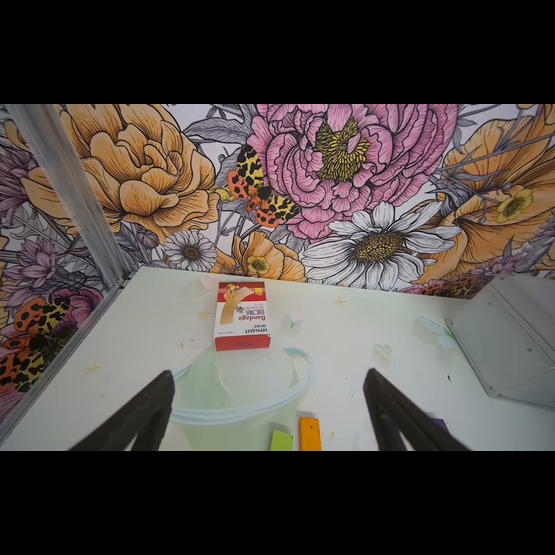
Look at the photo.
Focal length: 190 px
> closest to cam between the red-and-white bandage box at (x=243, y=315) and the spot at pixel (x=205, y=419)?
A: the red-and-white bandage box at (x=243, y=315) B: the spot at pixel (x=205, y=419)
B
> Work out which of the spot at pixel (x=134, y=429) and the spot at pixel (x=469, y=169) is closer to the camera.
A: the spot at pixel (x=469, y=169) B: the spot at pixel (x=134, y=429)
B
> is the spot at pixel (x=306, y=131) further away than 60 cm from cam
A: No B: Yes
A
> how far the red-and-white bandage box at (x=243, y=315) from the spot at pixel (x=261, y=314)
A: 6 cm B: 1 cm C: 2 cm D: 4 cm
D
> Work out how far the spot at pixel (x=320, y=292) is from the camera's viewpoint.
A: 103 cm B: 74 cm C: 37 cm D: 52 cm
D
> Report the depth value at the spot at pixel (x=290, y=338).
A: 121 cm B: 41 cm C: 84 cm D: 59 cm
B
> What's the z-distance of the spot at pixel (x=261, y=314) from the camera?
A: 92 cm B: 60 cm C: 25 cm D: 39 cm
D
